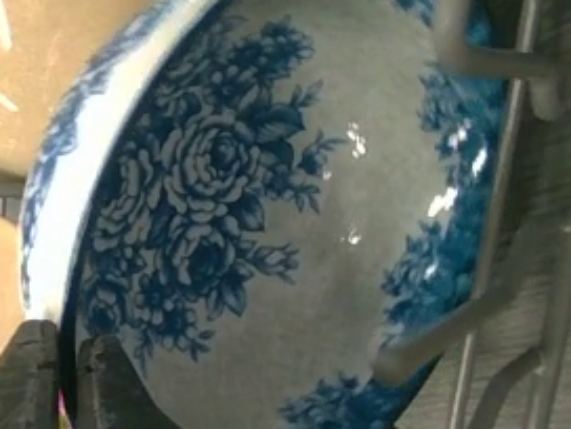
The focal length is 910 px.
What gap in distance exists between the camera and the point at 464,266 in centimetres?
20.3

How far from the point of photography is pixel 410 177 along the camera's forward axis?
0.640 feet

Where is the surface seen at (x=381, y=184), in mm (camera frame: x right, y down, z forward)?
(18, -6, 194)

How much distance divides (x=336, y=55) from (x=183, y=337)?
0.199ft

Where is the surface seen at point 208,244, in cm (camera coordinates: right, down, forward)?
(-1.5, 0.6, 17.7)

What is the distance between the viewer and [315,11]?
0.169 metres

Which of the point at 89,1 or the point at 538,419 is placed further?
the point at 538,419

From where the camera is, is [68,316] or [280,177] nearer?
[68,316]

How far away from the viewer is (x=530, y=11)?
21.4cm

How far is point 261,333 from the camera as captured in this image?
188mm

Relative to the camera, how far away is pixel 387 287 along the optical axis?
0.658 feet

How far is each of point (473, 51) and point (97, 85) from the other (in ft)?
0.228

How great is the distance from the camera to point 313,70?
6.93 inches

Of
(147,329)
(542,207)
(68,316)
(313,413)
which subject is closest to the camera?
(68,316)

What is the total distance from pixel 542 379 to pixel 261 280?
0.083m

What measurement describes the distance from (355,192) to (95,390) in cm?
9.5

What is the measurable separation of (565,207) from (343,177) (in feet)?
0.213

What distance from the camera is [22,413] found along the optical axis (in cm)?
9.9

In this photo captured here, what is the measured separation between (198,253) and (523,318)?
0.098 metres

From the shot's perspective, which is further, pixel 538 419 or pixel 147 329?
pixel 538 419

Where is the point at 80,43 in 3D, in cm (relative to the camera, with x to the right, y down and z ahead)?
(-4.5, -3.8, 19.7)

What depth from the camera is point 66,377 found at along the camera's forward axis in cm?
12.6

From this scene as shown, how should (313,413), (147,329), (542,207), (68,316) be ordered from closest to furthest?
(68,316) < (147,329) < (313,413) < (542,207)
